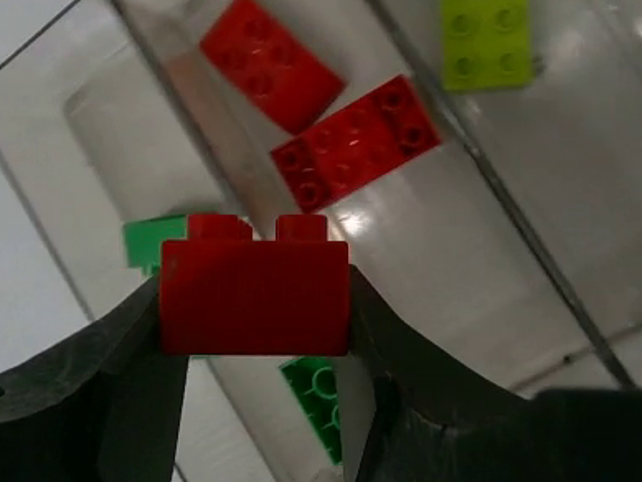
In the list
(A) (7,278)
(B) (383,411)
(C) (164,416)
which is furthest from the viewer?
(A) (7,278)

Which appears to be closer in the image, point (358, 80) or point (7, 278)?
point (358, 80)

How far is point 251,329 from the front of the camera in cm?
11.8

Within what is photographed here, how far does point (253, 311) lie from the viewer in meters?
0.118

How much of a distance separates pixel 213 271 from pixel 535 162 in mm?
185

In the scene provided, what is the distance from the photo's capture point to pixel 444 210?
0.903ft

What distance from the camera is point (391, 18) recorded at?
0.258m

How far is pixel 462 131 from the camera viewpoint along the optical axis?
0.268m

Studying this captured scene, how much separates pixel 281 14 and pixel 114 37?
0.076m

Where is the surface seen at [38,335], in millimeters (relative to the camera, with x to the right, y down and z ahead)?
(-146, 49, 330)

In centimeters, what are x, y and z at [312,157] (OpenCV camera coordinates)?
(-0.4, -3.4, 26.5)

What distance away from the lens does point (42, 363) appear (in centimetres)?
8.8

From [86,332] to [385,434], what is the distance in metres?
0.053

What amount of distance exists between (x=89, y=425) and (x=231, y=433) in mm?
248

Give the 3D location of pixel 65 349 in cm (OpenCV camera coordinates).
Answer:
(-3.7, 1.6, 9.3)

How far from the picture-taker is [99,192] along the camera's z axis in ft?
1.025

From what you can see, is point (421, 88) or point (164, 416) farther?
point (421, 88)

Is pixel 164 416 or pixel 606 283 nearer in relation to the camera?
pixel 164 416

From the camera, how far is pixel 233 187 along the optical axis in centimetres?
23.7

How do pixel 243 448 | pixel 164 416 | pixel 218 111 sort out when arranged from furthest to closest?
pixel 243 448, pixel 218 111, pixel 164 416

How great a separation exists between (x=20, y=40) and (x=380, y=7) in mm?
189

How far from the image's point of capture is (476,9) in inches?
9.55

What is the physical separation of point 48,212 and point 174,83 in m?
0.124
